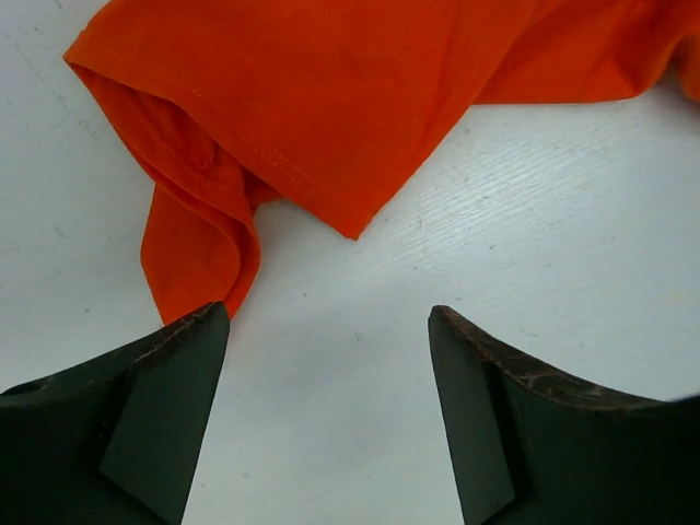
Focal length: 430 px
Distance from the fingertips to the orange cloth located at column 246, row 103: 117 millimeters.
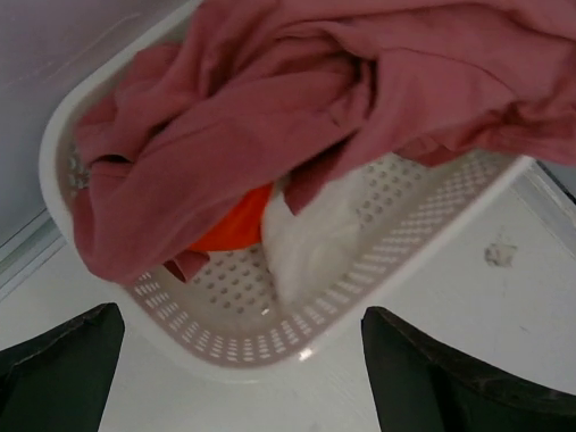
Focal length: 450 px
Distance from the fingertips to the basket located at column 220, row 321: 227 millimeters.
